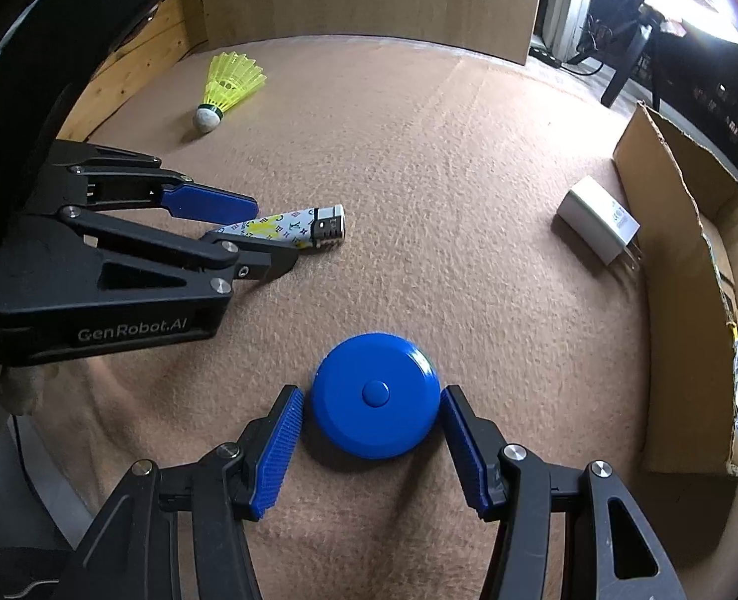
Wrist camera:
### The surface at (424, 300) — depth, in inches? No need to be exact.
~6 in

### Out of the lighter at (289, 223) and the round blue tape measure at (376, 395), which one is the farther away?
The lighter

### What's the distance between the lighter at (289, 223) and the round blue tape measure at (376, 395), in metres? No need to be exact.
~0.10 m

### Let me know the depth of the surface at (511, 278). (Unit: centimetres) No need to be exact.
~14 cm

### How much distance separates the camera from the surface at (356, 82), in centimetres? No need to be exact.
~24 cm

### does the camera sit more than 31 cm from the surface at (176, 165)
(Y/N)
N

